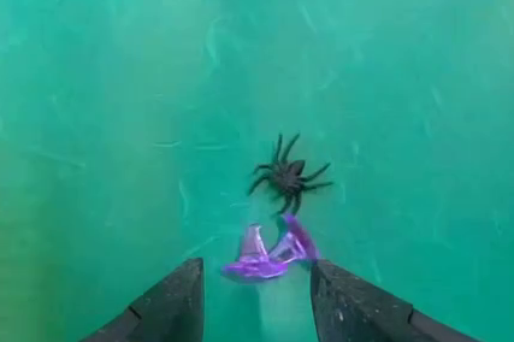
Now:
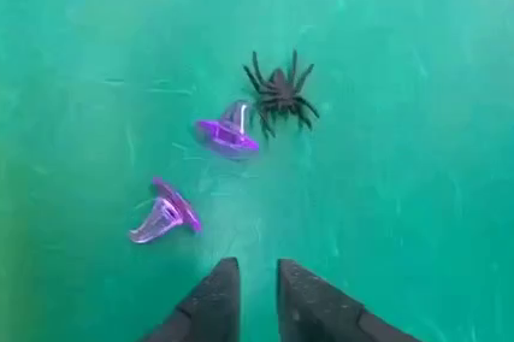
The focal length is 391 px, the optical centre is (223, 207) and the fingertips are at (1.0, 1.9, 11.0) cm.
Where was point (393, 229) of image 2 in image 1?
[436, 260]
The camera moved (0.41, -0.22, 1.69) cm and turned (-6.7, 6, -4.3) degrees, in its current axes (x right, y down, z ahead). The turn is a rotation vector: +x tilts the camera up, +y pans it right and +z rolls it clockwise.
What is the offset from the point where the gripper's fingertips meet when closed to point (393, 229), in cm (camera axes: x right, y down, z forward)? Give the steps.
Match in image 1: (436, 260)
Lens distortion: small, but the parallax is too slight for a reliable depth
Estimated depth ≈ 15.4 cm
Right of the camera = (x − centre x) × depth / focal length = (393 − 223) × 15.4 / 391 = 6.7 cm
Down from the camera = (y − centre y) × depth / focal length = (229 − 207) × 15.4 / 391 = 0.9 cm
From the fingertips = (right, down, depth) − fingertips = (6.7, 0.9, 15.4) − (1.0, 1.9, 11.0) = (5.7, -1.0, 4.4) cm
Between the fingers? no
